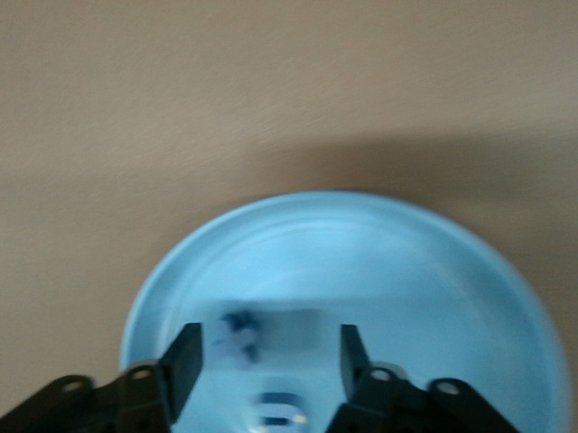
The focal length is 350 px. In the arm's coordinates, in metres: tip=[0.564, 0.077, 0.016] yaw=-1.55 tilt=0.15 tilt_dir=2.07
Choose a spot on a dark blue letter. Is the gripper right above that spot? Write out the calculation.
Dark blue letter: pixel (240, 329)
Going straight down, the gripper lands at: (276, 335)
Gap right in the picture ≈ -0.017 m
Gap up in the picture ≈ 0.005 m
Picture right, in the arm's axes = (cos(yaw), sin(yaw)) = (cos(-1.55), sin(-1.55)) = (0.021, -1.000)
Picture up, in the arm's axes = (-sin(yaw), cos(yaw)) = (1.000, 0.021)
Move = gap right × picture right + gap up × picture up = -0.017 × (0.021, -1.000) + 0.005 × (1.000, 0.021) = (0.005, 0.017) m
Goal = tip + move = (0.564, 0.077) + (0.005, 0.017) = (0.569, 0.094) m
Length of the move = √(0.005² + 0.017²) = 0.018 m
Lined up (within 0.02 m)? 0.018 < 0.02, so yes
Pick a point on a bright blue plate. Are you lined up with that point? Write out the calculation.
Bright blue plate: pixel (433, 280)
Going straight down, the gripper lands at: (276, 335)
Gap right in the picture ≈ 0.077 m
Gap up in the picture ≈ 0.031 m
Picture right, in the arm's axes = (cos(yaw), sin(yaw)) = (cos(-1.55), sin(-1.55)) = (0.021, -1.000)
Picture up, in the arm's axes = (-sin(yaw), cos(yaw)) = (1.000, 0.021)
Move = gap right × picture right + gap up × picture up = 0.077 × (0.021, -1.000) + 0.031 × (1.000, 0.021) = (0.033, -0.076) m
Goal = tip + move = (0.564, 0.077) + (0.033, -0.076) = (0.597, 0.001) m
Length of the move = √(0.033² + (-0.076)²) = 0.083 m
Lined up (within 0.02 m)? 0.083 ≥ 0.02, so no
